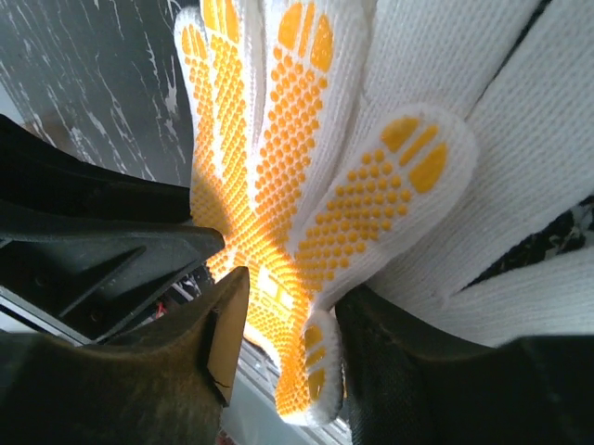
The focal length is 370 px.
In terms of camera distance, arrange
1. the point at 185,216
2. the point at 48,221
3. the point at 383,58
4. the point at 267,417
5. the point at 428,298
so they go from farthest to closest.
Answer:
the point at 267,417 → the point at 185,216 → the point at 48,221 → the point at 428,298 → the point at 383,58

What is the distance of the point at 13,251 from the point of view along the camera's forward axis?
154 mm

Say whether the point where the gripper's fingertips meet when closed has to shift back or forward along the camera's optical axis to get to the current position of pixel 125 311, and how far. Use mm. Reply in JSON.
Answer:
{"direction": "forward", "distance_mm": 27}

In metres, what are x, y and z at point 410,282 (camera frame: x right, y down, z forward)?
(0.038, 0.019, 0.121)

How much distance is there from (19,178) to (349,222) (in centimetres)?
16.1

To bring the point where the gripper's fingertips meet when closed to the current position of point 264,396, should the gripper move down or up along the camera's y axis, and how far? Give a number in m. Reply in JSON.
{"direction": "down", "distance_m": 0.154}

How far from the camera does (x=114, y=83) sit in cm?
22.4

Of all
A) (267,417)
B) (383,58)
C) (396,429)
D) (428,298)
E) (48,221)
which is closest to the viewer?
(396,429)

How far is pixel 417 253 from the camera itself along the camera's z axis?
114mm

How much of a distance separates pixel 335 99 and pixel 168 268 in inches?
4.62

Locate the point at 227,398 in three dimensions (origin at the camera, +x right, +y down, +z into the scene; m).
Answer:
(-0.018, 0.045, 0.094)

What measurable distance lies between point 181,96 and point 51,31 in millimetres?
156

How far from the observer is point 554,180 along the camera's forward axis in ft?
0.257

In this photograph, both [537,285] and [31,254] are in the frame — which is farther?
[31,254]

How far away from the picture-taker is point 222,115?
0.141 meters

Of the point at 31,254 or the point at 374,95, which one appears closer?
the point at 374,95

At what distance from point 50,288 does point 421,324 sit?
0.161 metres

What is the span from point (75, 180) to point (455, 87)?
6.86 inches

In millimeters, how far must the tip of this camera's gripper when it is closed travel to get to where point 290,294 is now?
16

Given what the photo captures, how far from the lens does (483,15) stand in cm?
7.0

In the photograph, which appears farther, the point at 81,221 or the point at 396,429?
the point at 81,221

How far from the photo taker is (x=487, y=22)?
7.0 cm

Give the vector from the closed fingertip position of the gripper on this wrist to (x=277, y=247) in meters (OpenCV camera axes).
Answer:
(-0.006, -0.011, 0.001)

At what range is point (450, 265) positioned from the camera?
0.108 m

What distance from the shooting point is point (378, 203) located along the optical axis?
0.103 meters

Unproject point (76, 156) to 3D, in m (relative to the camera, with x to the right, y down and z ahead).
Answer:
(-0.242, -0.077, 0.395)

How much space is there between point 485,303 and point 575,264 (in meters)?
0.029
